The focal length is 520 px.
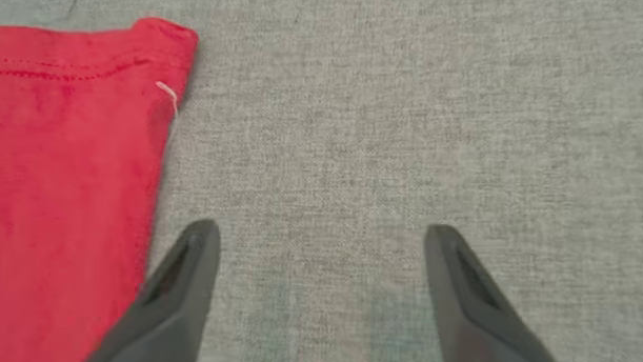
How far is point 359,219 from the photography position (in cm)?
15.7

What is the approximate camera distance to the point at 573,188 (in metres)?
0.148

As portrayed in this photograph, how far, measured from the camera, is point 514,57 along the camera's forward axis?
0.166 m

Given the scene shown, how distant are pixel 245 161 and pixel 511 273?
8.8cm

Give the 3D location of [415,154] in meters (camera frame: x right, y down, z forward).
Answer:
(0.029, -0.008, 0.160)

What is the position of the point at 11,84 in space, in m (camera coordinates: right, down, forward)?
(-0.119, -0.037, 0.194)

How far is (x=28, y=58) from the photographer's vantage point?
0.635ft

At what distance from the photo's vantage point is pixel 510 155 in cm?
15.5

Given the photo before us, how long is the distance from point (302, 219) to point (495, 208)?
0.057 m

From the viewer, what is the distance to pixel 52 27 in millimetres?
212

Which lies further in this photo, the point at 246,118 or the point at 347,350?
the point at 246,118

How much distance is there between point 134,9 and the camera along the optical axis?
8.15 inches

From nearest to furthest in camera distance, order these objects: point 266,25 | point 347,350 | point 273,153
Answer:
point 347,350 → point 273,153 → point 266,25

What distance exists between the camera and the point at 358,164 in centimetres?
16.3

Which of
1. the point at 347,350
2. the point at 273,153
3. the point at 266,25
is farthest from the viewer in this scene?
the point at 266,25

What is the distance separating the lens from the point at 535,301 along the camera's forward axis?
0.141 m

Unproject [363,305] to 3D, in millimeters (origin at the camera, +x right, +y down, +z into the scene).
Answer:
(12, 36, 149)

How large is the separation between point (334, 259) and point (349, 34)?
79 millimetres

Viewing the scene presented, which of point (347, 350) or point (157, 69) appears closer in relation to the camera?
point (347, 350)

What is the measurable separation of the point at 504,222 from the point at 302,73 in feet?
0.269

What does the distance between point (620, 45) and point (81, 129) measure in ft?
0.597

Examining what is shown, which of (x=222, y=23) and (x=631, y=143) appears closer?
(x=631, y=143)

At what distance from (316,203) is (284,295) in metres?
0.030
